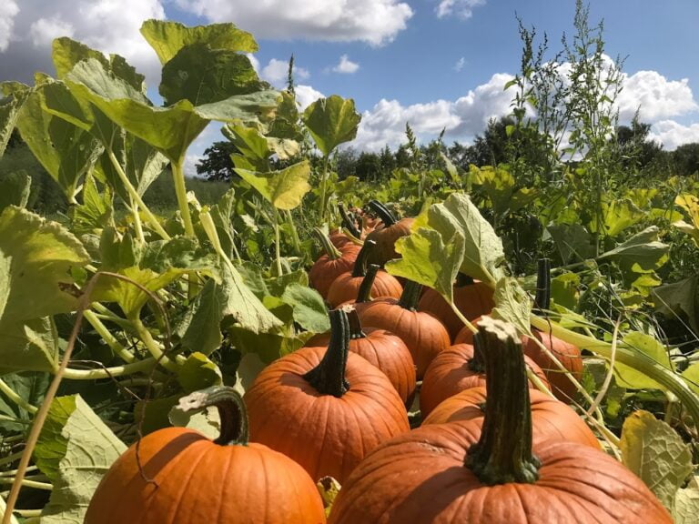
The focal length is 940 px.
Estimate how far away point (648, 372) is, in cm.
114.1
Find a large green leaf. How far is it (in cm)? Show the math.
Pixel: (74, 458)
Opposite edges: (66, 523), (80, 397)
Size in pixels = √((80 - 66)² + (523 - 397)²) = 127 px
True size ≈ 13.2 cm
Depth = focal length × true size / size in pixels = 940 × 13.2 / 127 = 97.7 cm
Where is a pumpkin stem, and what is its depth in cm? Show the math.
Pixel: (503, 411)
Opposite edges: (500, 320), (507, 482)
Size in pixels = √((507 - 500)² + (482 - 320)²) = 162 px
True size ≈ 14.1 cm
Depth = focal length × true size / size in pixels = 940 × 14.1 / 162 = 81.8 cm
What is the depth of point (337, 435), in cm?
106.5
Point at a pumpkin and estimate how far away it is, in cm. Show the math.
Pixel: (492, 467)
Opposite edges: (356, 469), (651, 491)
Size in pixels = √((651 - 356)² + (491 - 469)²) = 296 px
True size ≈ 25.8 cm
Depth = focal length × true size / size in pixels = 940 × 25.8 / 296 = 81.9 cm
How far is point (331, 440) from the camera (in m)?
1.060
